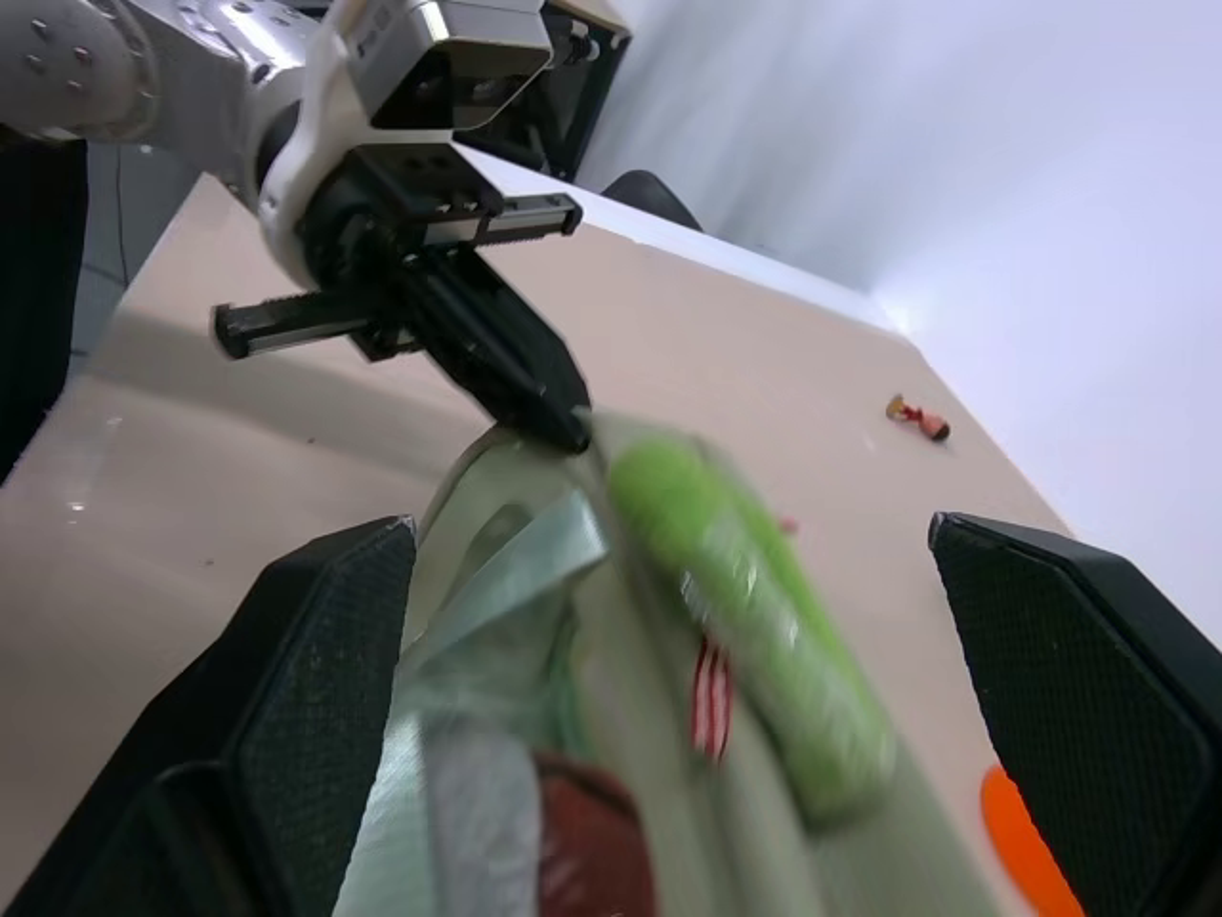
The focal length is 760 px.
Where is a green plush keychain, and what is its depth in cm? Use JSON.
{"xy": [707, 530], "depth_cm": 16.3}
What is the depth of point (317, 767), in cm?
6.8
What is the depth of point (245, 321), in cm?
19.8
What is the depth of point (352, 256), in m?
0.22
